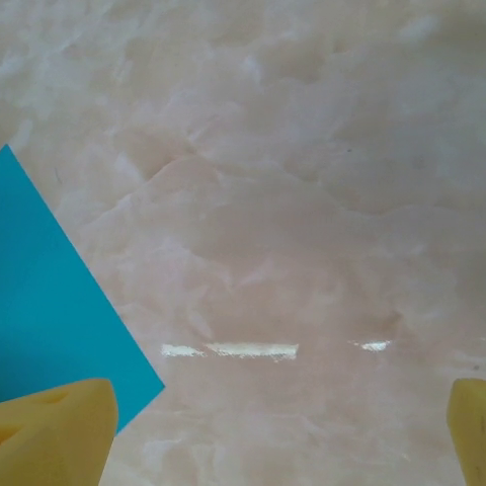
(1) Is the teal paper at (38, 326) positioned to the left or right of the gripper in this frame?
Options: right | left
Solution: left
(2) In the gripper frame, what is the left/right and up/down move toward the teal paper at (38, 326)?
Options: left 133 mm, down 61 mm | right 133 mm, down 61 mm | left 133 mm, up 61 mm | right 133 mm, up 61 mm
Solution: left 133 mm, down 61 mm
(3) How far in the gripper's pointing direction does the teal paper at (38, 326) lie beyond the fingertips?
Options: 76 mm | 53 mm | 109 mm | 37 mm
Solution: 109 mm
